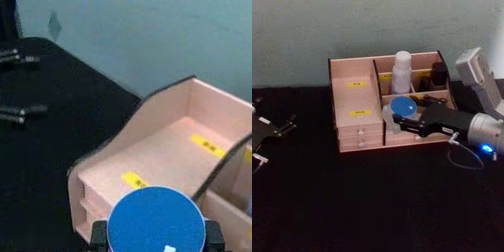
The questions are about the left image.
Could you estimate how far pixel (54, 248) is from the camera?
Depth: 34.3 cm.
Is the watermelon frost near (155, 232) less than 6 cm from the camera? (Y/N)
N
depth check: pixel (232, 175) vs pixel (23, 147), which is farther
Pixel (23, 147), I'd say.
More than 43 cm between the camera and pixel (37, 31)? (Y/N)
Y
